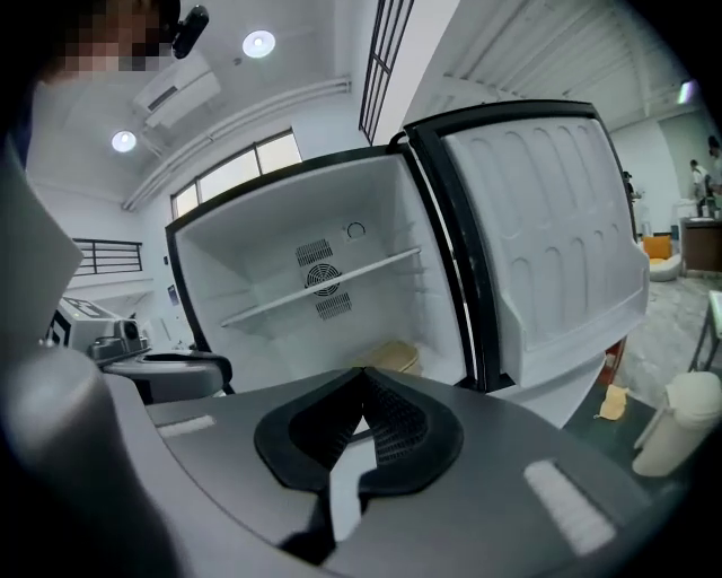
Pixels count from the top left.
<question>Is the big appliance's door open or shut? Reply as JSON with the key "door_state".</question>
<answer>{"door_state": "open"}</answer>
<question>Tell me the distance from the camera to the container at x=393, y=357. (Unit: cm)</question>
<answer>35.7</answer>
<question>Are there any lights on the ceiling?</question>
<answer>Yes, there are round lights glowing on the ceiling.</answer>
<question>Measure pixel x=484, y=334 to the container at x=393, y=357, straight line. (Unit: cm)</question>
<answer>19.9</answer>
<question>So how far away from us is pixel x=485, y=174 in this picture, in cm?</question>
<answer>17.4</answer>
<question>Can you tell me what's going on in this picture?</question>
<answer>A wide-angle view over a dark gripper shows a nearly empty white fridge standing open in a bright, high-ceilinged room, with people in the background at the right.</answer>
